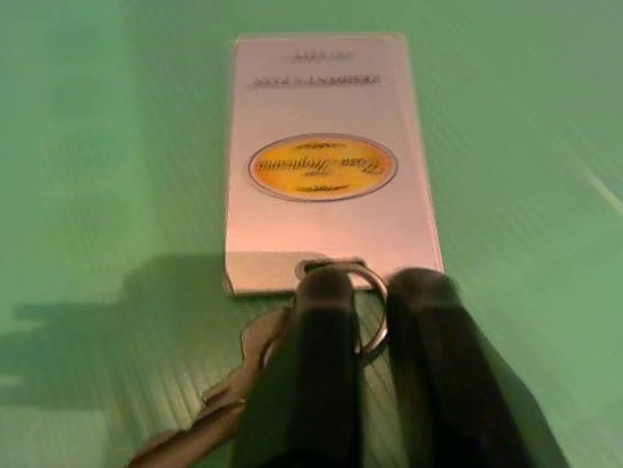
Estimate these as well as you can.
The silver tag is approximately 4.9 cm in width.
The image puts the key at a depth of 8.7 cm.
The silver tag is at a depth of 11.4 cm.
